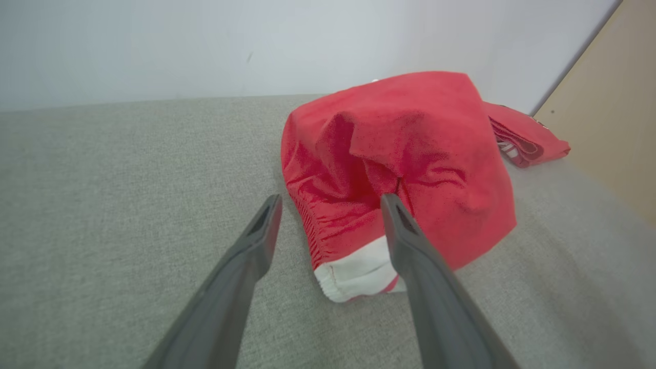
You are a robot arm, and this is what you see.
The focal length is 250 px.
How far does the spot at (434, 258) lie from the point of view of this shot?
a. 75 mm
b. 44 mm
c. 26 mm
a. 75 mm

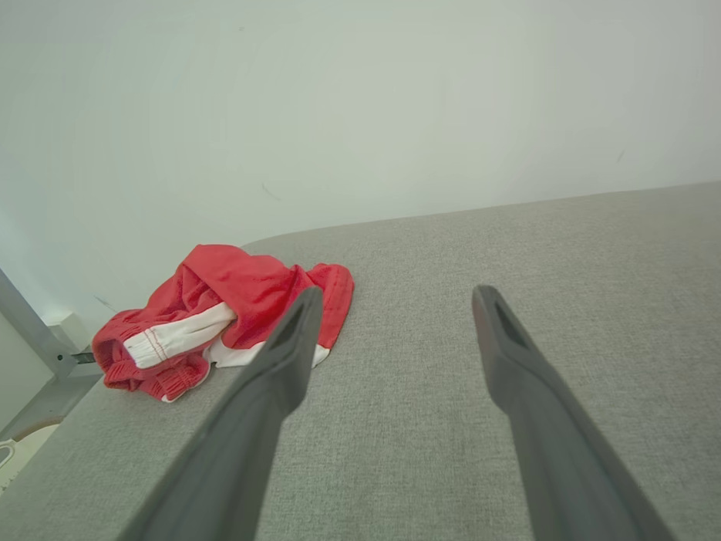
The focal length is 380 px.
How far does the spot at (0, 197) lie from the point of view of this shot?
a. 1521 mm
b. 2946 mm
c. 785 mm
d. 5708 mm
c. 785 mm

